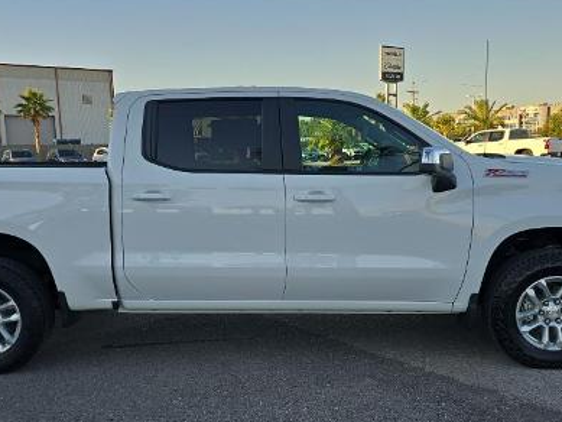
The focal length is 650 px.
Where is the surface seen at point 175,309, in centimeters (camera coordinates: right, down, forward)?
(-75, 71, 455)

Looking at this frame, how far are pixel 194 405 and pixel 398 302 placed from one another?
5.21ft

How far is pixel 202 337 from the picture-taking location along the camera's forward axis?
540 cm

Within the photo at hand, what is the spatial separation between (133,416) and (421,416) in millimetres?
1718

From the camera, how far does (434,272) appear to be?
14.7 ft

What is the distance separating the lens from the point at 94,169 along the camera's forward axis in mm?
4491

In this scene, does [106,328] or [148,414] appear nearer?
[148,414]

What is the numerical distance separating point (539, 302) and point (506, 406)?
37.6 inches

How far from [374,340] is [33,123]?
63.1m

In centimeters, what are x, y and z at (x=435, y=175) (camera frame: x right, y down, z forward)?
(103, -23, 438)

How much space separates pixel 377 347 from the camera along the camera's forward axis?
16.7 feet

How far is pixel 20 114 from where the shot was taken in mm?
62675

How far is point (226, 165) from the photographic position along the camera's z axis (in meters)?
4.48

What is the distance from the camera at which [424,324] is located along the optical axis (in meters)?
5.78

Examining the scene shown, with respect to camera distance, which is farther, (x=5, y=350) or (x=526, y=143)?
(x=526, y=143)

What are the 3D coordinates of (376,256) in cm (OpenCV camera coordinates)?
(65, 32, 445)

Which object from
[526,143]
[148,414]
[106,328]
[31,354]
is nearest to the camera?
[148,414]

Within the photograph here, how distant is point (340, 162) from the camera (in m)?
4.56

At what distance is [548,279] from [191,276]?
2.48 m

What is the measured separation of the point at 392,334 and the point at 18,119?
2636 inches

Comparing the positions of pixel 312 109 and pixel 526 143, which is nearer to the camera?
pixel 312 109

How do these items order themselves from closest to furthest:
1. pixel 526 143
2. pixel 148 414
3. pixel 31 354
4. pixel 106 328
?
pixel 148 414 < pixel 31 354 < pixel 106 328 < pixel 526 143

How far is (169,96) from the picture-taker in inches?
184
